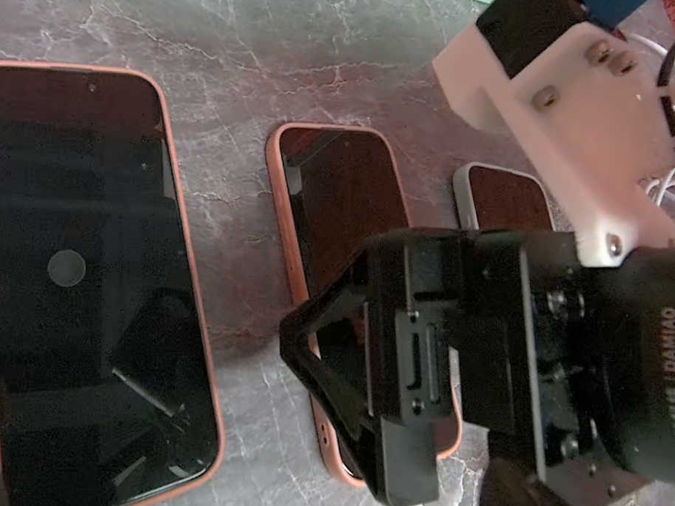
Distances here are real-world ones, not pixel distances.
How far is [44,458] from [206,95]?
15.2 cm

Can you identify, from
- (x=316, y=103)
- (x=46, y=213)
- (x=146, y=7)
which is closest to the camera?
(x=46, y=213)

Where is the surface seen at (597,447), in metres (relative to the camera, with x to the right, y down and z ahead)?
(0.063, 0.045, 0.146)

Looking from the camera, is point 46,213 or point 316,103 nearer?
point 46,213

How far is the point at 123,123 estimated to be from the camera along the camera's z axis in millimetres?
181

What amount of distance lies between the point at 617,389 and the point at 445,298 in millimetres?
43

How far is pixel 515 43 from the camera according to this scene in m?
0.170

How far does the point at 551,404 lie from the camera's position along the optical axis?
0.138 m

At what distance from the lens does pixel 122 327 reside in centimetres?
16.5

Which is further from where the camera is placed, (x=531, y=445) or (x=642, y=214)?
(x=642, y=214)

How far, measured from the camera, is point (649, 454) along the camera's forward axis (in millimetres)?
139

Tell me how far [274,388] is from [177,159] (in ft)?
0.324

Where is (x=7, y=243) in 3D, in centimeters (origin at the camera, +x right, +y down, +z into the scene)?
(-10.9, -0.2, 14.7)

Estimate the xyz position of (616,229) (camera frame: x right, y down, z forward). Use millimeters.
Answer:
(73, -7, 151)

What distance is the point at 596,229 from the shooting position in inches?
5.81

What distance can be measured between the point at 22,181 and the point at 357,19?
8.76 inches

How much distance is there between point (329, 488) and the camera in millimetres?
212

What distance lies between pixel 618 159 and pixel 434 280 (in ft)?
0.232

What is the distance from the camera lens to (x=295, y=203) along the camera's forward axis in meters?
0.225

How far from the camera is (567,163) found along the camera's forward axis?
160 mm

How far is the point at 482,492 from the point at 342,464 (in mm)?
111

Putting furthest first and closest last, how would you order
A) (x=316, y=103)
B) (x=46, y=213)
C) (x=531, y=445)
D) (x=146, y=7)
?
1. (x=316, y=103)
2. (x=146, y=7)
3. (x=46, y=213)
4. (x=531, y=445)
